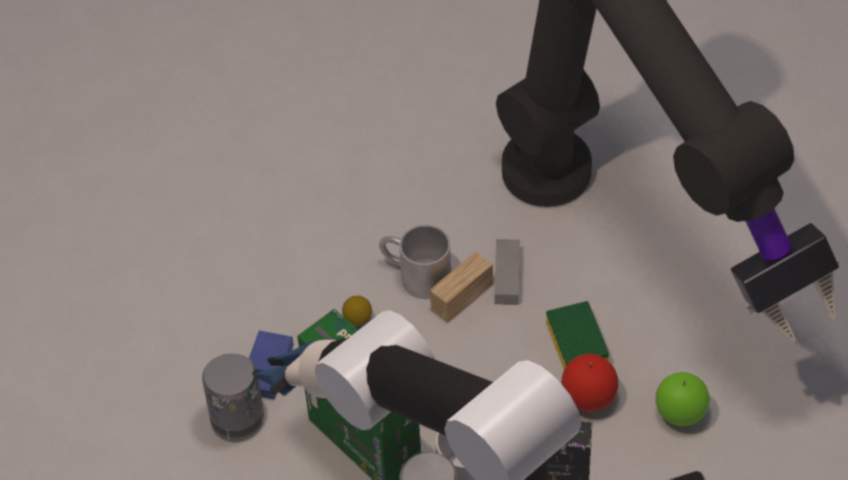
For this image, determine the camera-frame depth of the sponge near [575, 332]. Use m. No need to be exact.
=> 3.0 m
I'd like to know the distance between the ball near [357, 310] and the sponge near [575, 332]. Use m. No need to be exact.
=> 0.3 m
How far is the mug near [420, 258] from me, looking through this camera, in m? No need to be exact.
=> 3.1 m
